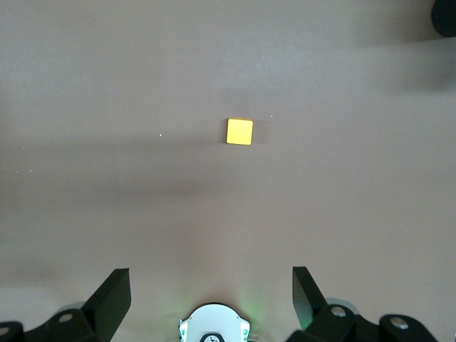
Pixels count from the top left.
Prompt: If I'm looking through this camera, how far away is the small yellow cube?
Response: About 0.566 metres

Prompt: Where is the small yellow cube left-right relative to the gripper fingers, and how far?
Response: 0.035 metres right

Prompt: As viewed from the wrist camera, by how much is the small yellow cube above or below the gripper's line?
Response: 0.103 metres up

